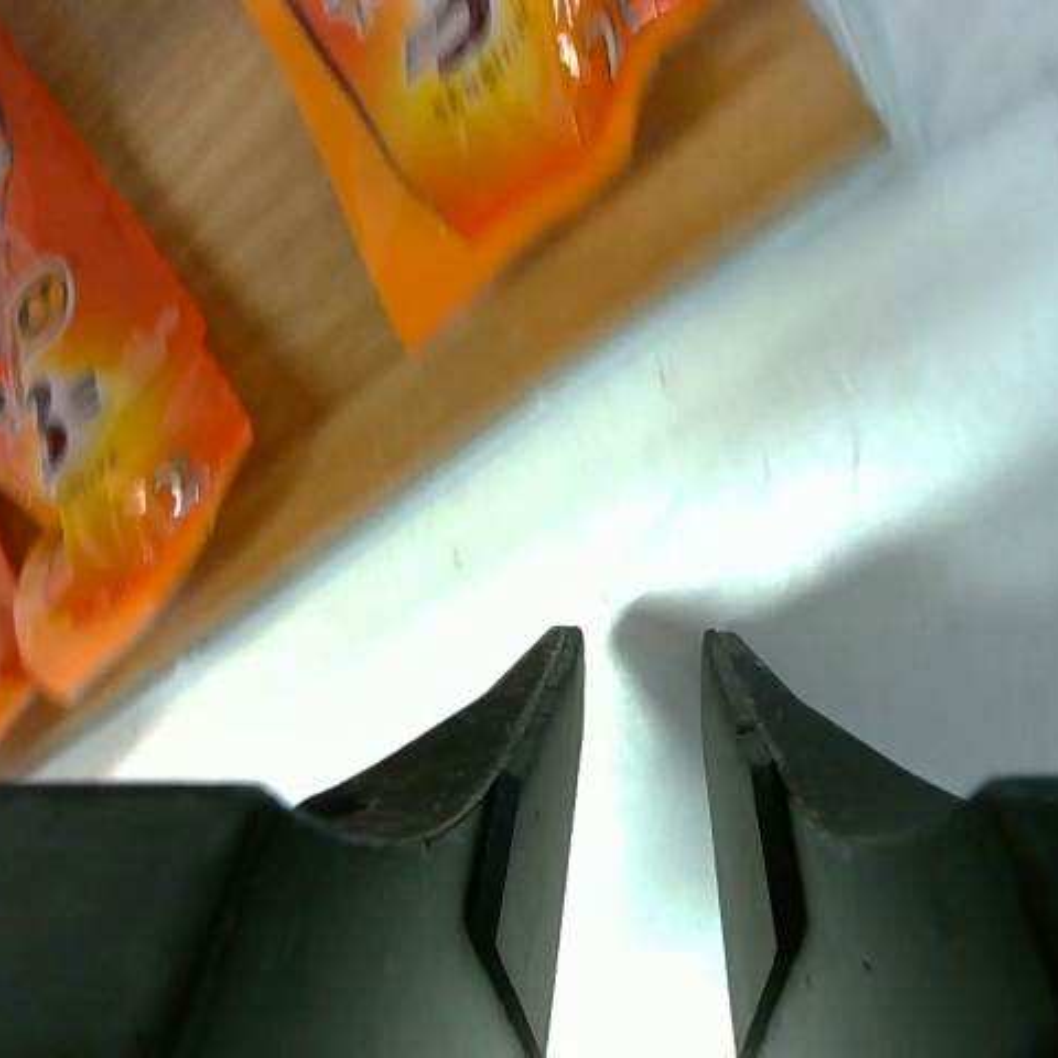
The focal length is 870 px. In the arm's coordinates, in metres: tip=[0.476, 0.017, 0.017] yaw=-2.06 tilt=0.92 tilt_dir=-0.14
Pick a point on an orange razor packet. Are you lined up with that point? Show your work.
Orange razor packet: pixel (468, 120)
Where the gripper would land, going straight down: (647, 628)
Error right in the picture ≈ -0.016 m
Error up in the picture ≈ 0.081 m
Picture right, in the arm's axes = (cos(yaw), sin(yaw)) = (cos(-2.06), sin(-2.06)) = (-0.470, -0.883)
Picture up, in the arm's axes = (-sin(yaw), cos(yaw)) = (0.883, -0.470)
Move = error right × picture right + error up × picture up = -0.016 × (-0.470, -0.883) + 0.081 × (0.883, -0.470) = (0.079, -0.024) m
New position = tip + move = (0.476, 0.017) + (0.079, -0.024) = (0.555, -0.007) m
Distance to move = √(0.079² + (-0.024)²) = 0.083 m
Lined up (within 0.02 m)? 0.083 ≥ 0.02, so no
